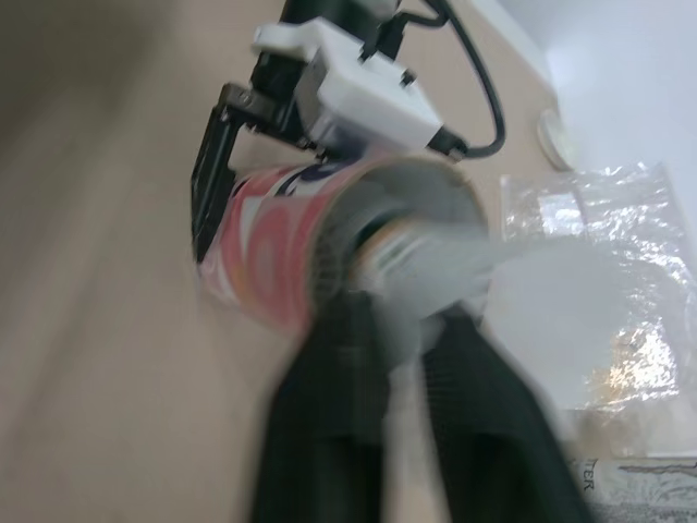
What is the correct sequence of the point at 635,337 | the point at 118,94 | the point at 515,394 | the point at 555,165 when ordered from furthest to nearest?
the point at 555,165 > the point at 635,337 > the point at 118,94 > the point at 515,394

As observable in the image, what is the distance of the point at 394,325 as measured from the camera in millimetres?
86

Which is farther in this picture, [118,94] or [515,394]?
[118,94]

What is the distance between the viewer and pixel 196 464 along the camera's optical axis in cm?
19.6

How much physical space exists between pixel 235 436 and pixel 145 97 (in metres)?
0.194

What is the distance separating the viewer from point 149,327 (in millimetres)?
204

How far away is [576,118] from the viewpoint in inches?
28.23

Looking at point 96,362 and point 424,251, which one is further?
point 96,362

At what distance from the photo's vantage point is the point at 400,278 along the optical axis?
9.3cm

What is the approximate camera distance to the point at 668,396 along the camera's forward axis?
1.180 feet

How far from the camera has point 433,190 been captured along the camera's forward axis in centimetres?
11.8

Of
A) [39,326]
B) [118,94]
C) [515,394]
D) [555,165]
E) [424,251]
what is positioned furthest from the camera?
[555,165]

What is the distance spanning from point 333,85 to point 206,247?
0.344 ft

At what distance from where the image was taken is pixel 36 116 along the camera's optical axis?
20.2 cm

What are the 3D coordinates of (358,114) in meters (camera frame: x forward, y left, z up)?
(0.136, -0.002, 0.047)

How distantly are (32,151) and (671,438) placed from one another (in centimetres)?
51.0

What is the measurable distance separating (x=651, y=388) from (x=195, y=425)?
1.232 feet

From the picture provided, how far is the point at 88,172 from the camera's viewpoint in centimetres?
20.9

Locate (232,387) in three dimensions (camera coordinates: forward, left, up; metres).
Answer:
(0.220, 0.062, -0.065)

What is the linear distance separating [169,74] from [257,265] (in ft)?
0.607

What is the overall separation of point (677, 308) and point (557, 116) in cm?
44.2

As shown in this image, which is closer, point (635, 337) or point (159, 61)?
point (159, 61)

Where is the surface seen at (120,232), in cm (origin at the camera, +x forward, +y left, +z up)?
(20.9, 11.5, 1.4)
